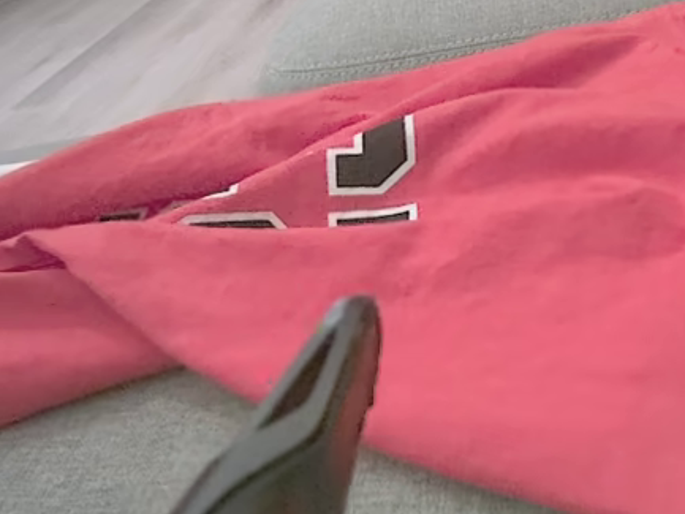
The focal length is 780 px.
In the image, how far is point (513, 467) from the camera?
0.513ft

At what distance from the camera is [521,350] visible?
0.612ft

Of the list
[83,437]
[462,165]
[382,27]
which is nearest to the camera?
[83,437]

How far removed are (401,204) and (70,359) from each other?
10.5 cm

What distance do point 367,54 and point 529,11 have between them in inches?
4.59

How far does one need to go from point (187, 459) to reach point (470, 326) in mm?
77

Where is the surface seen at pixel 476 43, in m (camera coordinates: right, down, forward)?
(0.091, -0.146, 0.527)

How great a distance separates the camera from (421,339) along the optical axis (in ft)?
0.661

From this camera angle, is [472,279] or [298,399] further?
[472,279]

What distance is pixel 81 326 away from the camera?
0.784 feet

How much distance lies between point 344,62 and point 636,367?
436mm

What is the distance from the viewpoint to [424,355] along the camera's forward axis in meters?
0.196

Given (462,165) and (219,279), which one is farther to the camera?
(462,165)

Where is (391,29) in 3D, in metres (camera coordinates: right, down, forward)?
(0.035, -0.161, 0.559)

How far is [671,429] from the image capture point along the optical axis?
0.147m

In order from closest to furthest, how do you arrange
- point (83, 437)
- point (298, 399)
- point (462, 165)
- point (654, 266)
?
point (298, 399)
point (654, 266)
point (83, 437)
point (462, 165)

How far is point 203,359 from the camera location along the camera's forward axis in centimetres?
21.6

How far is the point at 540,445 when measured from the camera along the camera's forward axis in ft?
0.512

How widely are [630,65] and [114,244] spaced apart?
20.7 centimetres

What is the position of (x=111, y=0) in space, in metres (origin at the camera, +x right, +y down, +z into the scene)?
(-0.652, -0.745, 2.475)

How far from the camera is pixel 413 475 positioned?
0.576 feet

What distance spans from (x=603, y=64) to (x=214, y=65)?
149.9 cm

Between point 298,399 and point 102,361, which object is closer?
point 298,399
